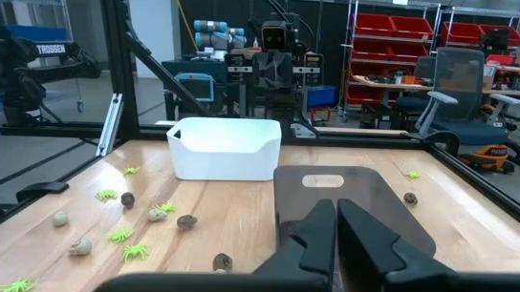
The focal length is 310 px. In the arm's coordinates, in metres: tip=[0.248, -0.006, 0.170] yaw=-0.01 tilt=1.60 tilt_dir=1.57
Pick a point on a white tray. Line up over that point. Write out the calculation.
White tray: pixel (237, 160)
Going straight down, the gripper lands: below the image
Offset right in the image ≈ -0.100 m
Offset up in the image ≈ 0.326 m
Image right, in the arm's axes = (cos(yaw), sin(yaw)) = (cos(-0.01), sin(-0.01)) = (1.000, -0.010)
Image up, in the arm's axes = (-sin(yaw), cos(yaw)) = (0.010, 1.000)
Move = offset right × image right + offset up × image up = -0.100 × (1.000, -0.010) + 0.326 × (0.010, 1.000) = (-0.097, 0.327) m
New position = tip + move = (0.248, -0.006) + (-0.097, 0.327) = (0.151, 0.321) m
Length of the move = √((-0.097)² + 0.327²) = 0.341 m
Lined up before the move (within 0.02 m)? 0.341 ≥ 0.02, so no
